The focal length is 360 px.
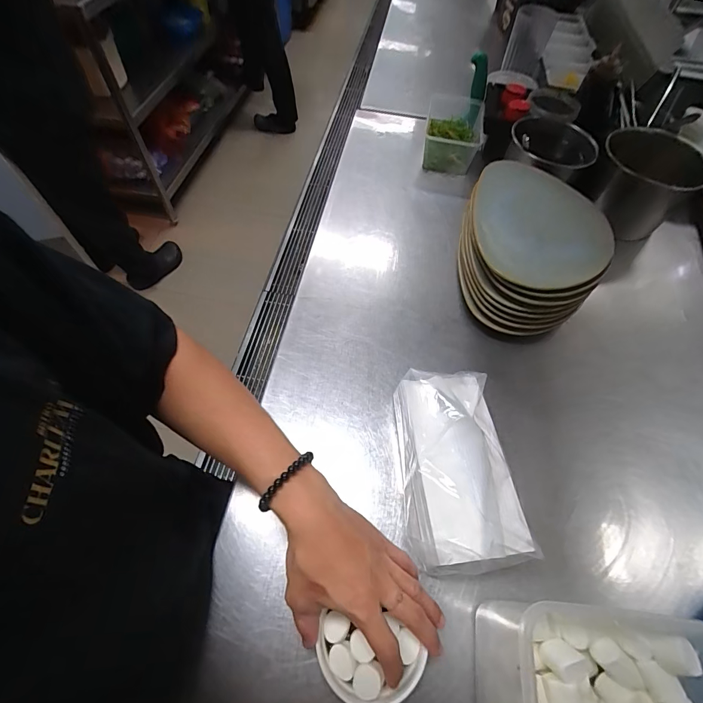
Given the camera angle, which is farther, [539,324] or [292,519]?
[539,324]

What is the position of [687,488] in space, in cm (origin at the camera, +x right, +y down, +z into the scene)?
(42.7, 17.5, 45.7)

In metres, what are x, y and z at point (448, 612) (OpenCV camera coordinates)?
(0.102, 0.275, 0.378)

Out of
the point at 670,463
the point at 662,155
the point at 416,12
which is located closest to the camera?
the point at 670,463

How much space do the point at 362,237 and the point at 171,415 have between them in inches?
18.09

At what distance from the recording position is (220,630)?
0.357m

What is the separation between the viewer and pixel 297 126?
250.2 centimetres

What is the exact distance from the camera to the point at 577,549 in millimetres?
413

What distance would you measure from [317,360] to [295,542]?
10.44 inches

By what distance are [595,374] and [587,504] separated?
0.620 feet

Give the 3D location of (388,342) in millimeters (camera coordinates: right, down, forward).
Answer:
(56, -14, 537)

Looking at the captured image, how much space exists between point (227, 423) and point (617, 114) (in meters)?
0.969

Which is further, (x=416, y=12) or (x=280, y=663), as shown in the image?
(x=416, y=12)

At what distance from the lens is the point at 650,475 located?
0.461 m

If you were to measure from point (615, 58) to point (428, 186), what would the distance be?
394mm

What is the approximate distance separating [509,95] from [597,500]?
78.1 cm

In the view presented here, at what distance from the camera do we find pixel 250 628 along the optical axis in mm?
359

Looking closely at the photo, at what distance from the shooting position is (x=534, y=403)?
50.1 cm

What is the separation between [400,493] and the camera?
0.429m

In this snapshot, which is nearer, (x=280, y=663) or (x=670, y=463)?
(x=280, y=663)

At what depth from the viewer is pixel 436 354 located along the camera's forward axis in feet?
1.729

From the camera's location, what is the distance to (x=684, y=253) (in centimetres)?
71.6

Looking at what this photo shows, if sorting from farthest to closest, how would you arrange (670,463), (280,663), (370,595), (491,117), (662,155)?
(491,117) > (662,155) > (670,463) > (280,663) > (370,595)
